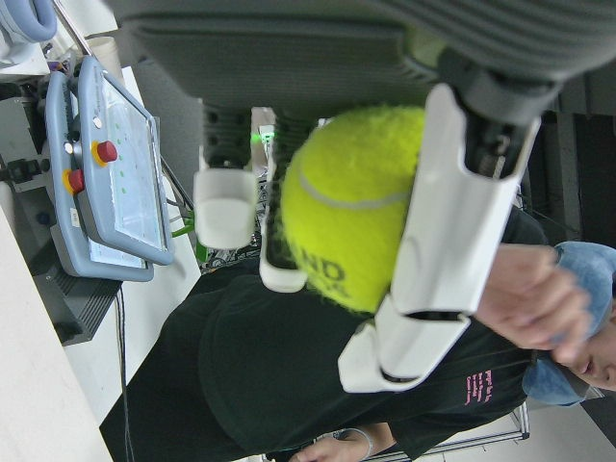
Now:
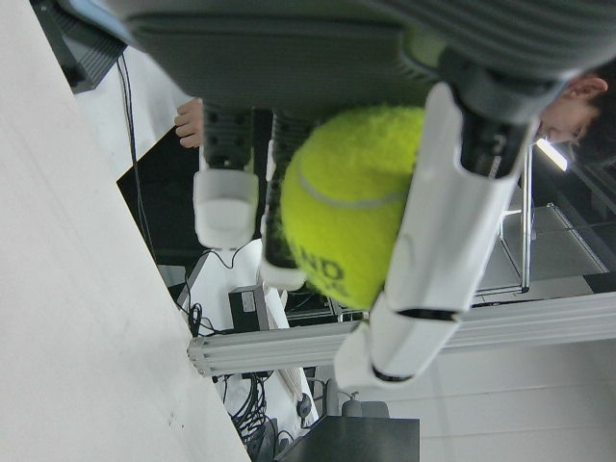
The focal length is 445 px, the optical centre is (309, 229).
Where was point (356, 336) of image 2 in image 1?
on the gripper
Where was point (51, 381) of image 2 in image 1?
out of view
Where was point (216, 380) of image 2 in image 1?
out of view
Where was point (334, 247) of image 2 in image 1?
moved
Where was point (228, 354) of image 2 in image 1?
out of view
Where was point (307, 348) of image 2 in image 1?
out of view
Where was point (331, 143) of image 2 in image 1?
moved
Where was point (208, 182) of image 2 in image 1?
moved
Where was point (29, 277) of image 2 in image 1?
out of view
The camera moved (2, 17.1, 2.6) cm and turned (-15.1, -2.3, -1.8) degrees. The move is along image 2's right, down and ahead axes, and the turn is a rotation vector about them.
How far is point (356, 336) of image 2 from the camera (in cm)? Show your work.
In image 1: it moves with the camera, so can't triangulate
Depth by eye ~ 11.9 cm
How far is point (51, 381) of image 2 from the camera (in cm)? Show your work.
In image 1: out of view, so can't triangulate
Depth by eye ~ 44.5 cm
